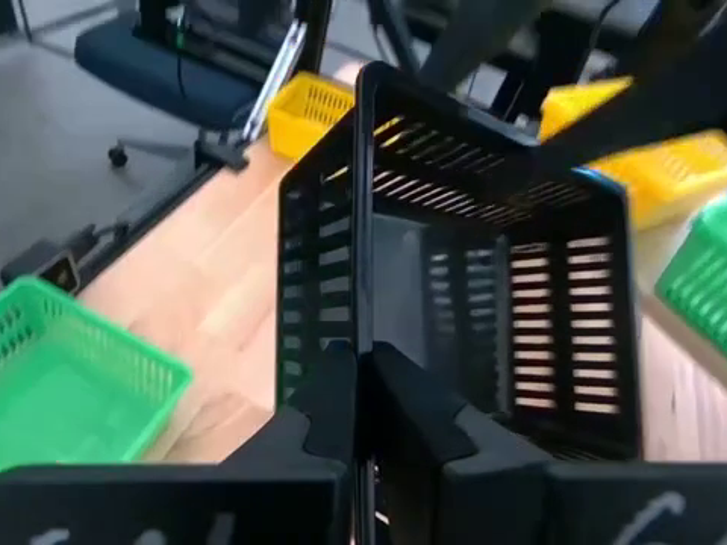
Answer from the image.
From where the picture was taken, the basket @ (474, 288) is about 0.192m away.
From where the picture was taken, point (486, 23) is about 0.143m away.
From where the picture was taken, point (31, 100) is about 1.776m away.
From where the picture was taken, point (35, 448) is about 0.309m away.
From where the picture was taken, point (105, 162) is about 1.656m away.
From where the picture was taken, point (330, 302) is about 0.120m away.
